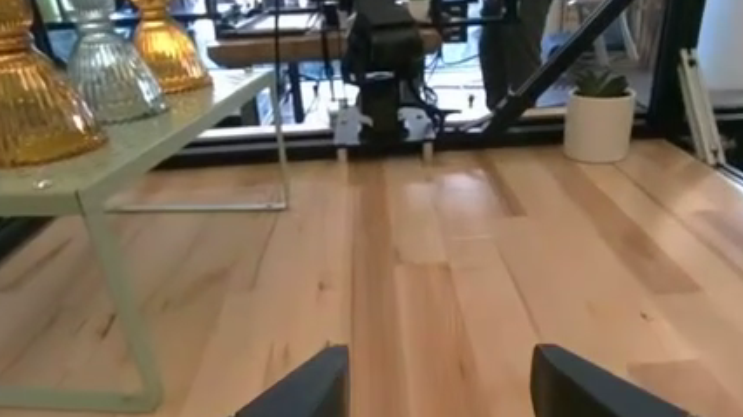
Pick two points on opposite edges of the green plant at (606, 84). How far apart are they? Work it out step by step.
Actual size: about 5.9 cm
Edge pixels: (576, 84), (628, 84)
Apparent size = 628 - 576 = 52 px
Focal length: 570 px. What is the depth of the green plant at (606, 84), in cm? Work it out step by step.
Depth = focal length * actual size / apparent size = 570 * 5.9 / 52 = 64.7 cm
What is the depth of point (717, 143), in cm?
66.2
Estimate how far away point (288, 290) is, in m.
0.456
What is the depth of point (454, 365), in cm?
36.2
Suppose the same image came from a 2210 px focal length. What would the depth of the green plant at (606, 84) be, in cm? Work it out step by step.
Depth = focal length * actual size / apparent size = 2210 * 5.9 / 52 = 250.8 cm
